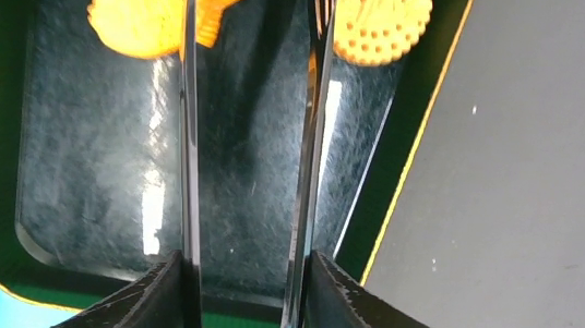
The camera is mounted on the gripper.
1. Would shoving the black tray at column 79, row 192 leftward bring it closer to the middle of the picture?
No.
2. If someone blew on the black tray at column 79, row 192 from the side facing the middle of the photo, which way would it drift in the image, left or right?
Left.
